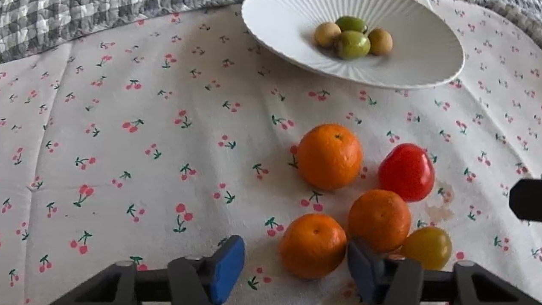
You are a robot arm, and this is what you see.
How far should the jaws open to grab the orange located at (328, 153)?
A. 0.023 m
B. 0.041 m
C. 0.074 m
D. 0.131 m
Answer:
B.
